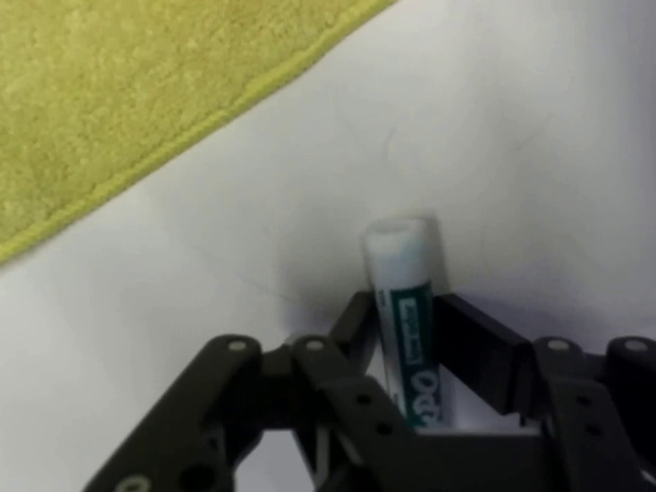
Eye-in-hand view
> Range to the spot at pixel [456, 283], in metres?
Around 0.169m
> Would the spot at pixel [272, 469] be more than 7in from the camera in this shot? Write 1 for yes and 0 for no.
0
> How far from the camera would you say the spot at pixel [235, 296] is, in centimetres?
Around 17.0cm
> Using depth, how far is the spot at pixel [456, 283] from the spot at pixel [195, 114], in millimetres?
Around 99mm
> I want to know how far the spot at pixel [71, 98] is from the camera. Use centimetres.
Around 14.5cm
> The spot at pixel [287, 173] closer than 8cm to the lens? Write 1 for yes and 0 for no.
0
